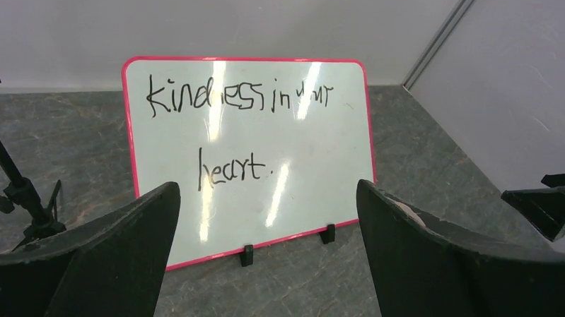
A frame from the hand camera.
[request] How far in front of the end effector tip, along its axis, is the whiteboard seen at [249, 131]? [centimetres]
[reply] Approx. 24.3 centimeters
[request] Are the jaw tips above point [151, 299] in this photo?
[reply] Yes
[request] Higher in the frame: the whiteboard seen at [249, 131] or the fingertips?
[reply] The whiteboard seen at [249, 131]
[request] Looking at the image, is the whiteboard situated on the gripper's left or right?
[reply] Left
